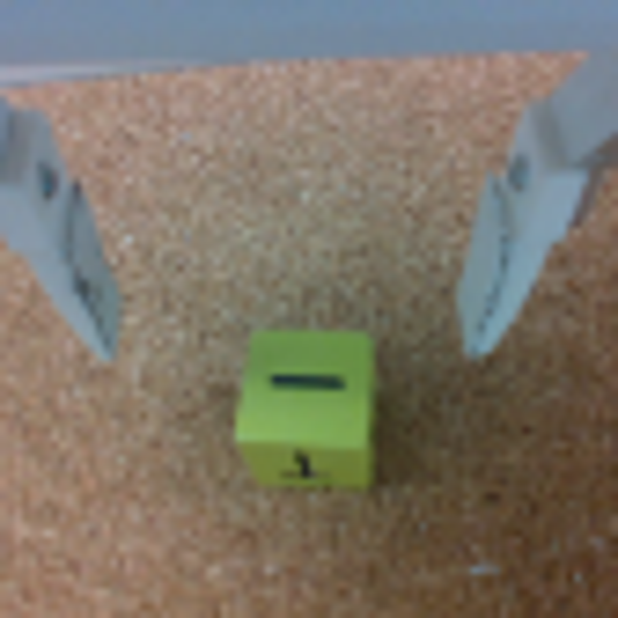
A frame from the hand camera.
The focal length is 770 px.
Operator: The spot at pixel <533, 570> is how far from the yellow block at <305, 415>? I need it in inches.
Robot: 2.9 in
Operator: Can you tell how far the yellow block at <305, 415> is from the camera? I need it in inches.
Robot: 7.9 in
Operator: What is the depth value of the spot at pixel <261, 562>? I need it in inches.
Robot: 8.5 in
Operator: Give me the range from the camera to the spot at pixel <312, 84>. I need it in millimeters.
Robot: 309 mm
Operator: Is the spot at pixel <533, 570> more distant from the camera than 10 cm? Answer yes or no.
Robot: yes
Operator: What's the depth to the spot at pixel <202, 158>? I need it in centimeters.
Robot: 29.5 cm
